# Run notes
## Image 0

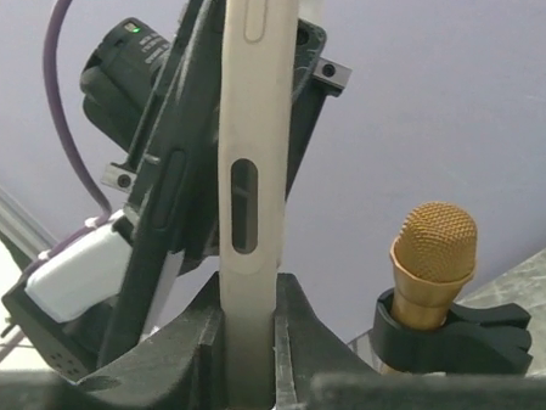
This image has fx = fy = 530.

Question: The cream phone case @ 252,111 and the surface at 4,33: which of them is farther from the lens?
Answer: the surface at 4,33

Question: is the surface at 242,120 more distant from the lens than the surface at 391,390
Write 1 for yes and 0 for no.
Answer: 1

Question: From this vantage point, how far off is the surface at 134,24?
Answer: 12.2 in

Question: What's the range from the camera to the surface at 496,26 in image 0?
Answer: 25.2 in

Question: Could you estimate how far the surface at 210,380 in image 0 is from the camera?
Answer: 3.7 in

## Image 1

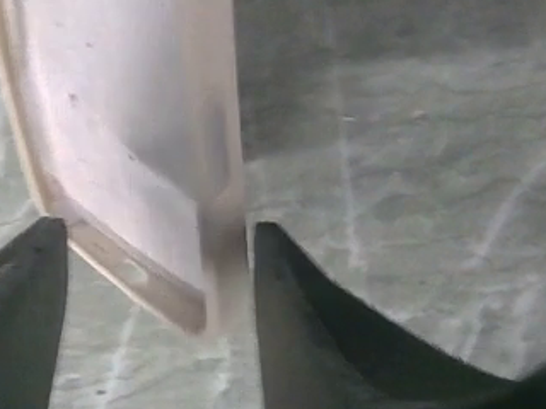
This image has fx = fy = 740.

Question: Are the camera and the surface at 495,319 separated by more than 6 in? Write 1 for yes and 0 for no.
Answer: 1

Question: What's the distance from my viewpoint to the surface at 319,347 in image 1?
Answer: 3.4 in

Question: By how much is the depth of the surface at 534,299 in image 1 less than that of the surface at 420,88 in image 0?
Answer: 17.3 in

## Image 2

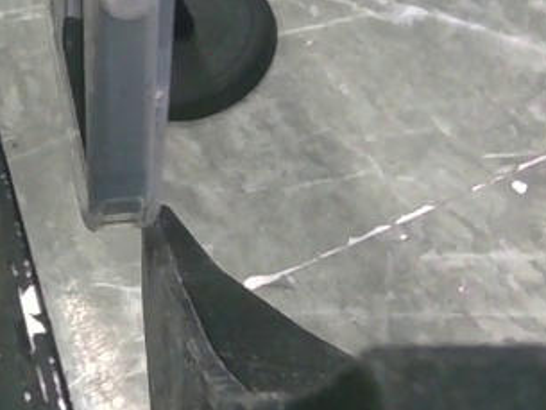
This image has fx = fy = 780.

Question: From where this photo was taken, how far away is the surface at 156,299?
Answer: 4.1 in

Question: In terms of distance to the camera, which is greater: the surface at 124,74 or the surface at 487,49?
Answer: the surface at 487,49

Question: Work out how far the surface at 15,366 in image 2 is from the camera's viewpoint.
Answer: 16.7 in

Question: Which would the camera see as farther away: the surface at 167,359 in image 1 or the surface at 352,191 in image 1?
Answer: the surface at 167,359 in image 1

